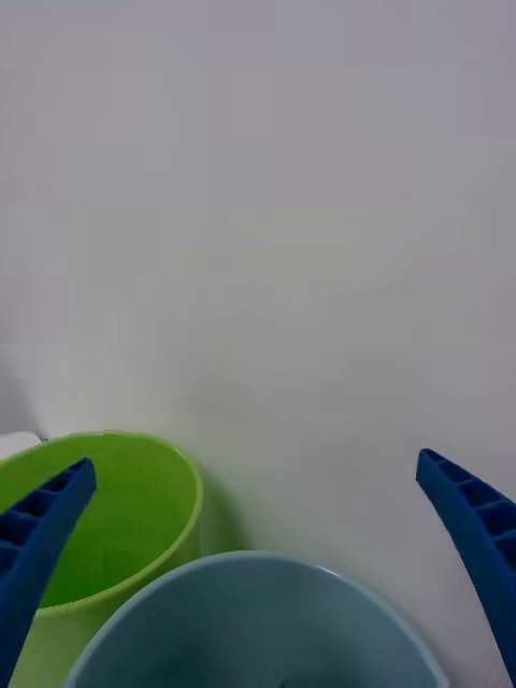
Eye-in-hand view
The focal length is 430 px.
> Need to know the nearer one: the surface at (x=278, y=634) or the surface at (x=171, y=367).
the surface at (x=278, y=634)
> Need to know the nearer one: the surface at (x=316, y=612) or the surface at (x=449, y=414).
the surface at (x=449, y=414)
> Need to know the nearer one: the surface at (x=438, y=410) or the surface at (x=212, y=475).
the surface at (x=438, y=410)
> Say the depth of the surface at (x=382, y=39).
16.0 cm
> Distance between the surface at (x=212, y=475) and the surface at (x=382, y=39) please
28.9 cm
